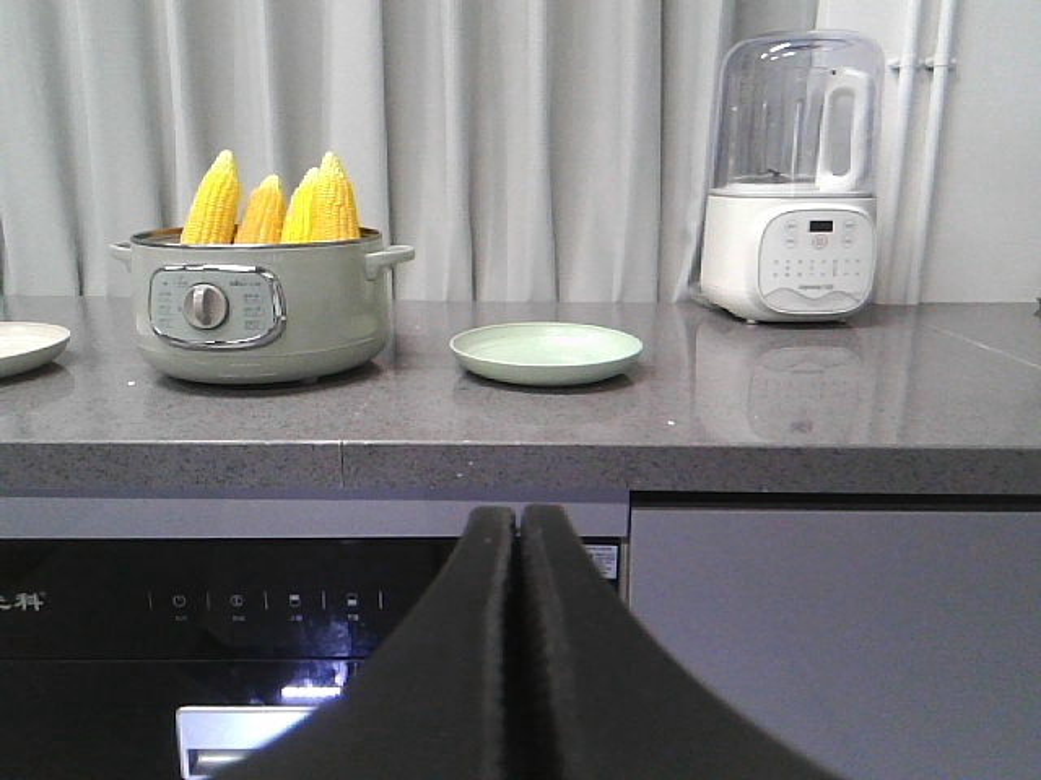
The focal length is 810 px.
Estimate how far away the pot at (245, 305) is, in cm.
76.2
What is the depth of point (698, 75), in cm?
119.1
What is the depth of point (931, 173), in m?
1.176
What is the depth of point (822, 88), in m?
1.063
